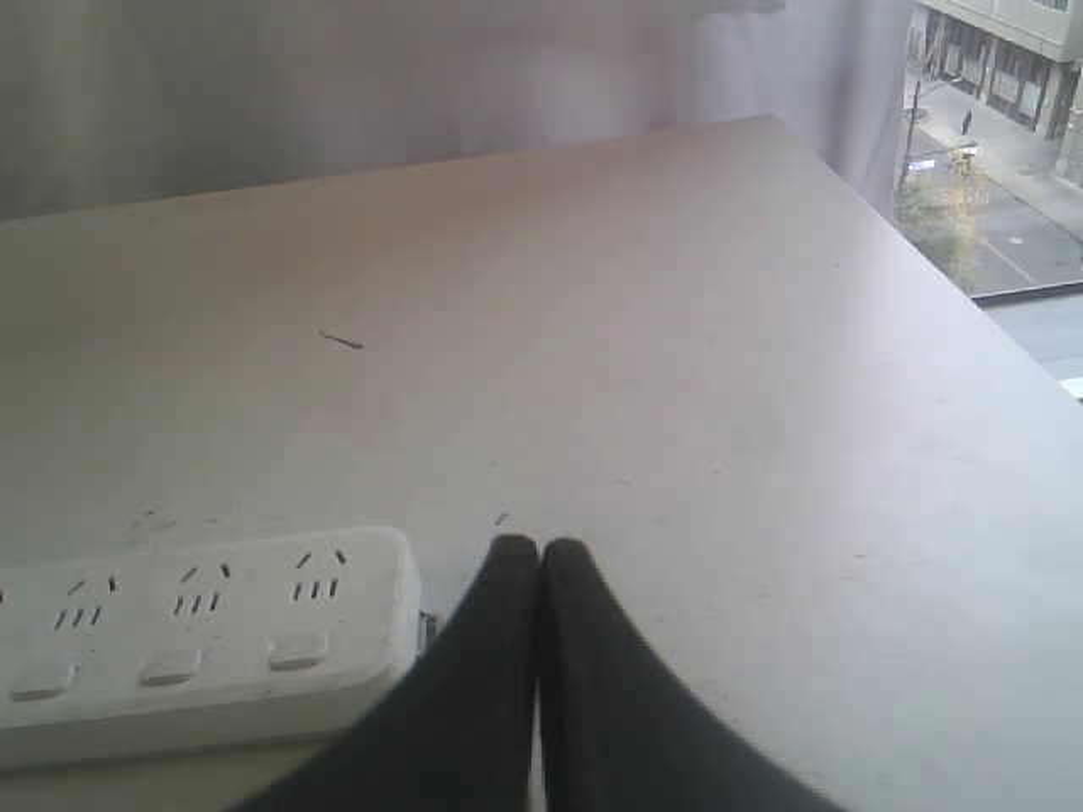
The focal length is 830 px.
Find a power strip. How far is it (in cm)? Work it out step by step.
Pixel: (200, 647)
Opposite edges: (195, 548), (218, 745)
Span in pixels = √((218 − 195)² + (745 − 548)²) = 198 px
Physical span ≈ 7.1 cm
Depth = focal length × physical span ÷ span in pixels = 830 × 7.1 ÷ 198 = 29.8 cm
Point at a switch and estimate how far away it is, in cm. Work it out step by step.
Pixel: (302, 650)
Opposite edges: (271, 651), (327, 651)
Span in pixels = 327 − 271 = 56 px
Physical span ≈ 1.9 cm
Depth = focal length × physical span ÷ span in pixels = 830 × 1.9 ÷ 56 = 28.2 cm
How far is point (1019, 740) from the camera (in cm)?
27.0
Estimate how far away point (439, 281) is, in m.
0.531
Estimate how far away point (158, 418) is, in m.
0.446
